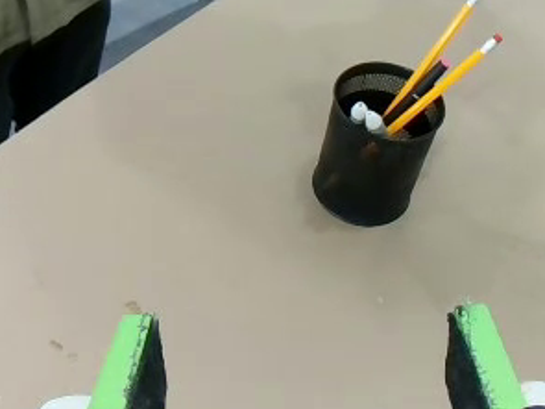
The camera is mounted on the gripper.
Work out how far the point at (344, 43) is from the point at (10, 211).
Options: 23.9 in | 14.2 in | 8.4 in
14.2 in
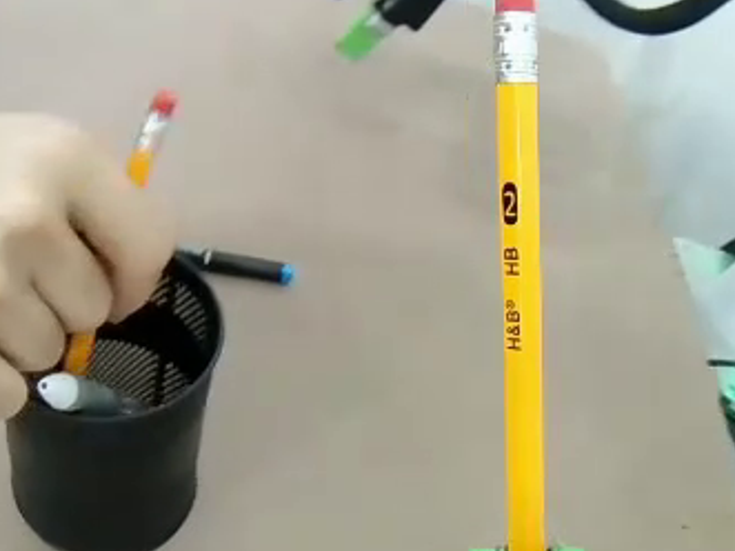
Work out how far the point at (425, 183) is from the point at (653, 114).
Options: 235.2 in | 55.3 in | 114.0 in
55.3 in
